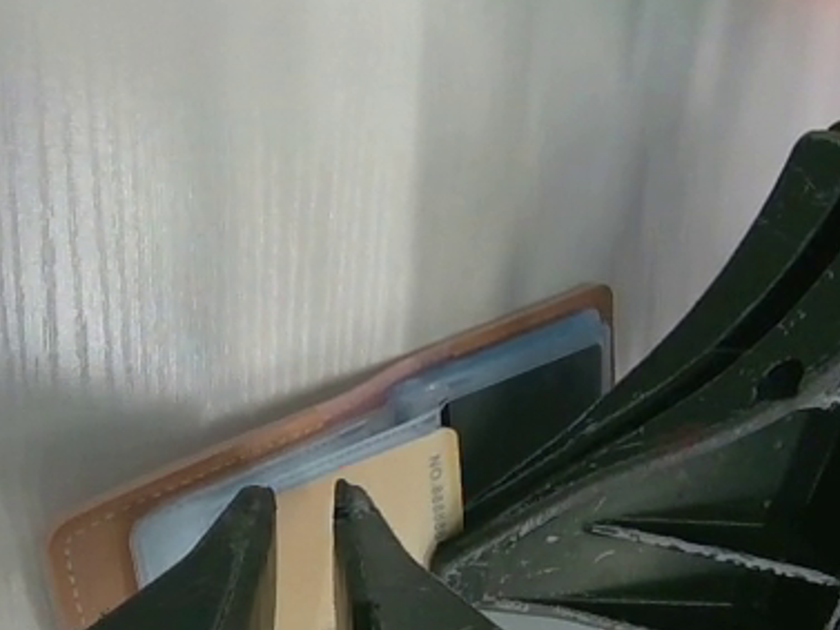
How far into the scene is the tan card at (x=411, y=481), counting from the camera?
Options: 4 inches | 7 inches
7 inches

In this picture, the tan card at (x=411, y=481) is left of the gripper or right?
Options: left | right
right

